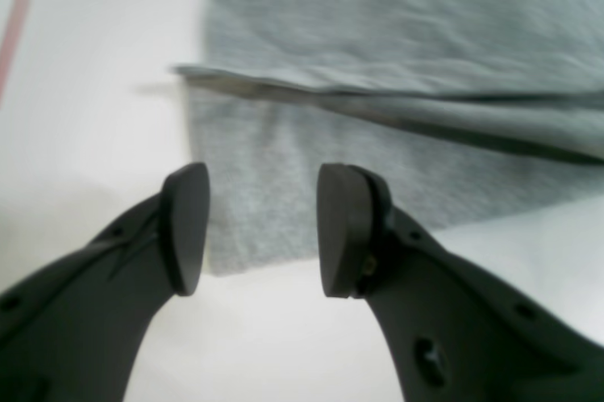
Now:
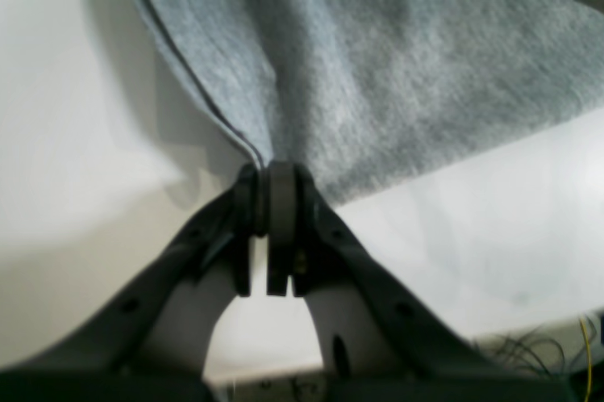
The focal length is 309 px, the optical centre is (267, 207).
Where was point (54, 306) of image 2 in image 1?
out of view
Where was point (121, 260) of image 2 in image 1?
out of view
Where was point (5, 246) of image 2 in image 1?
out of view
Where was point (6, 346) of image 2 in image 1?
out of view
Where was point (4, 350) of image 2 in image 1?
out of view
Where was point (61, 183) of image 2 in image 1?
out of view
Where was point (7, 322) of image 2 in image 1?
out of view
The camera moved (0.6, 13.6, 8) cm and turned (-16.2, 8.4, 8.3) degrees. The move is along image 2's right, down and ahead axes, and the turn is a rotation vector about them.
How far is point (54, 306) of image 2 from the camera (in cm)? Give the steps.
Match in image 1: out of view, so can't triangulate
Depth ≈ 14.5 cm
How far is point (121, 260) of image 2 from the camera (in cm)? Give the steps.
Match in image 1: out of view, so can't triangulate
Depth ≈ 13.9 cm
